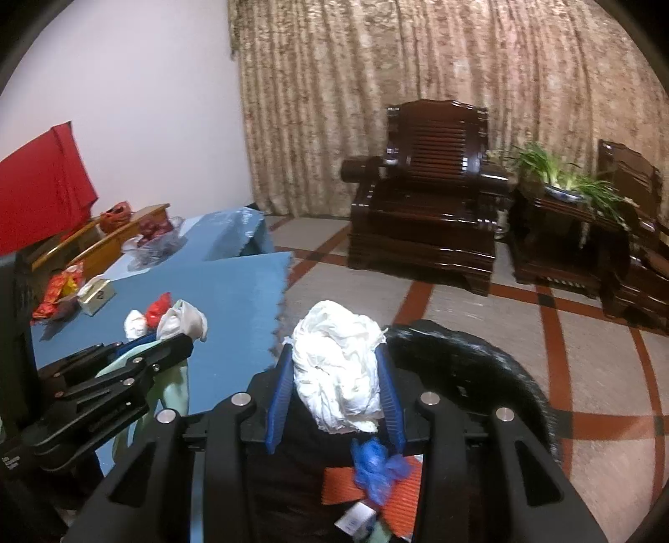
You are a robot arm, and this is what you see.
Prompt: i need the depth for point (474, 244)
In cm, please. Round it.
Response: 107

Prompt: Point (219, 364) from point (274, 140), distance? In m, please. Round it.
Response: 2.40

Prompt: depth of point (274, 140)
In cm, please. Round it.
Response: 215

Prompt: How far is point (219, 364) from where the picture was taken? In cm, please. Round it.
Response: 34

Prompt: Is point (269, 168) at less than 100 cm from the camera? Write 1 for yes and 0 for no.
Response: 0

